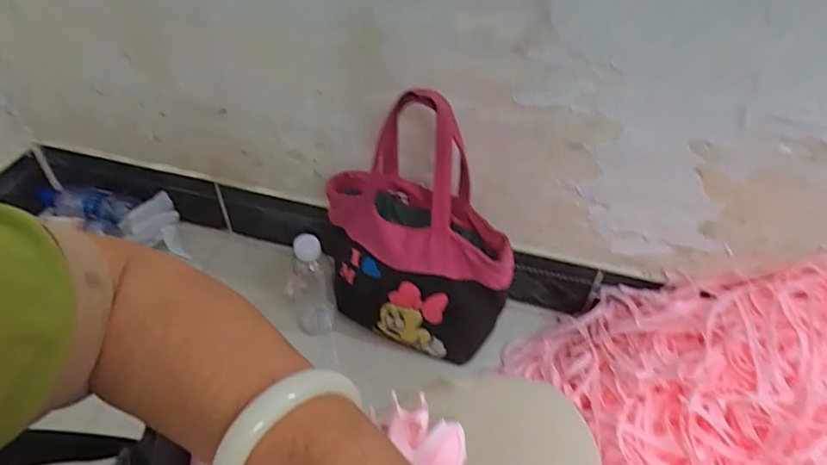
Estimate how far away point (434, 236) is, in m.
0.63
